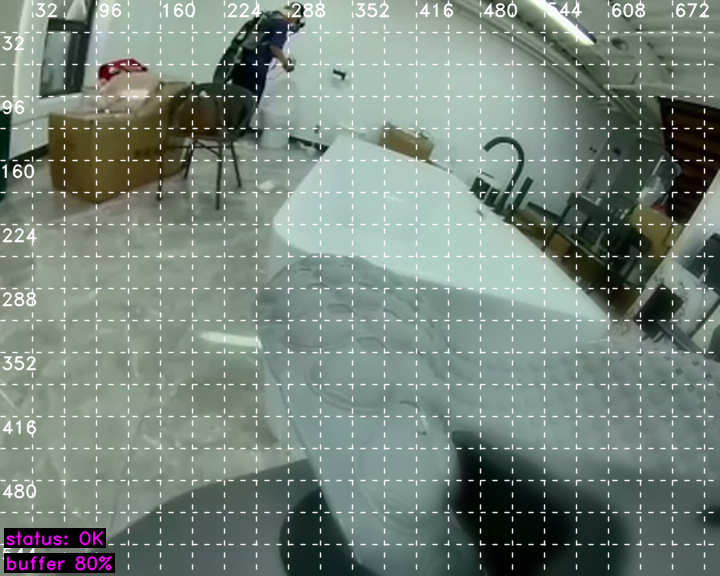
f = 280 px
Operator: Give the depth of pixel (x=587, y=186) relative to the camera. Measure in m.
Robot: That's 3.91m.
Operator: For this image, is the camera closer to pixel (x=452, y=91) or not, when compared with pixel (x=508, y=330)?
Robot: no
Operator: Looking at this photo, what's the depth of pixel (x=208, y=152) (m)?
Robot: Roughly 2.61m from the viewpoint.
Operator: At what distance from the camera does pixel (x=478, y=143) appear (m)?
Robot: Pixel (x=478, y=143) sits about 3.71m away.
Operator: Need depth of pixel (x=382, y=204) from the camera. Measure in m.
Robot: Its depth is about 1.54m.
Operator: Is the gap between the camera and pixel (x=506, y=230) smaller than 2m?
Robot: yes
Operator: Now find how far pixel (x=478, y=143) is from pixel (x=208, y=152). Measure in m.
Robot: Roughly 3.53m.
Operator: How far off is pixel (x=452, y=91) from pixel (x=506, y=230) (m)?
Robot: Somewhere around 3.62m.
